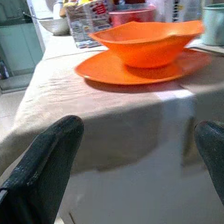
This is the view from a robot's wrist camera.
Check if point <68, 82> is closer to camera than the bowl at pixel <148, 42>. True or false? -> false
Relative to the camera, is point <57, 131> farther off than point <62, 81>? True or false? -> false
I need to know which of point <108, 106> and point <52, 93> is farther from the camera. -> point <52, 93>
Which sits closer to the camera, point <216, 108> or point <78, 29>, in this frame? -> point <216, 108>
